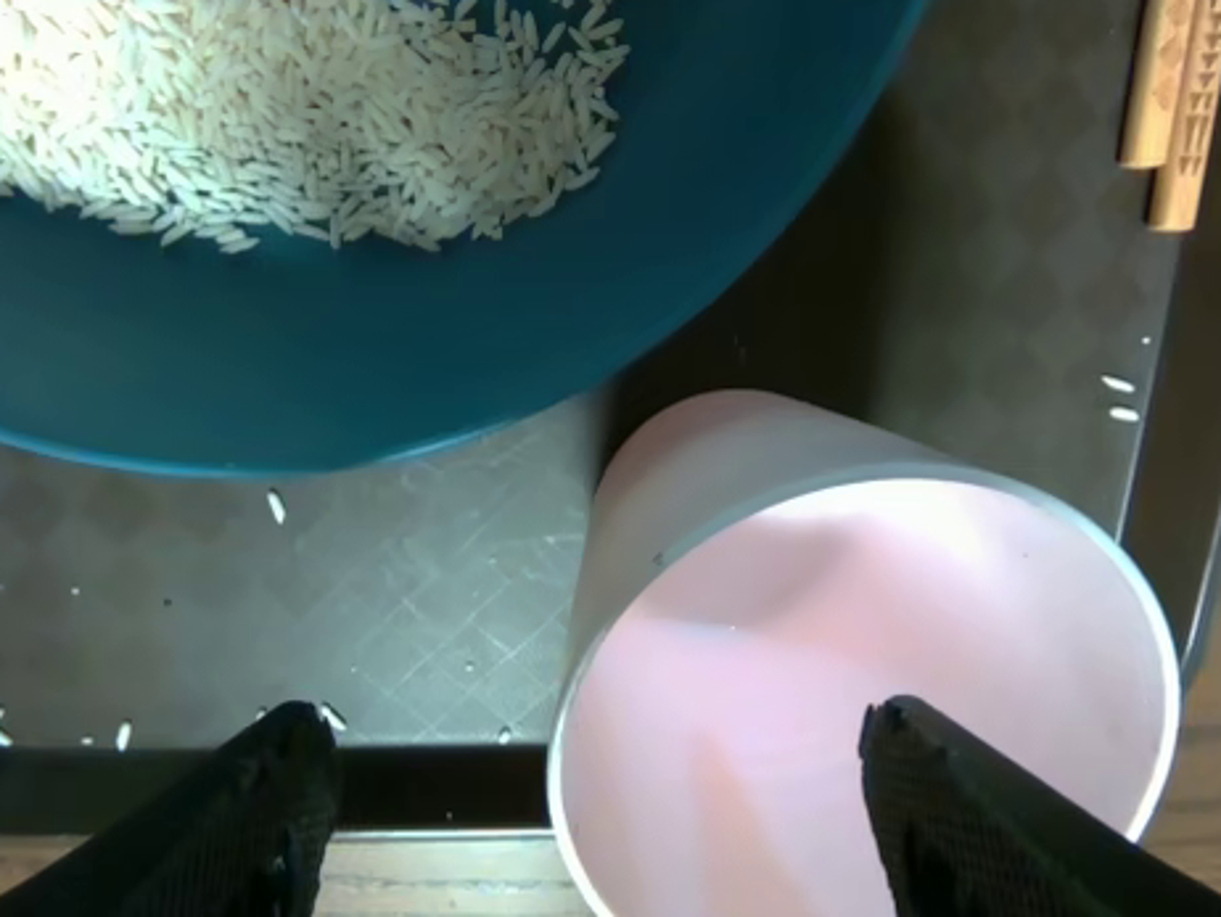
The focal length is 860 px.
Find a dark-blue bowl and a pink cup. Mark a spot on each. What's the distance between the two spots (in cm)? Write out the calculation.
Dark-blue bowl: at (299, 358), depth ≈ 14.1 cm
Pink cup: at (828, 572), depth ≈ 17.5 cm
Gap in the image plane ≈ 10.4 cm
Depth gap = 17.5 - 14.1 = 3.4 cm
Distance = √(gap in the image plane² + depth gap²) = √(10.4² + 3.4²) = 10.9 cm
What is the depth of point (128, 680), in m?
0.184
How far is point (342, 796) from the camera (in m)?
0.188
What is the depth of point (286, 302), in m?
0.152
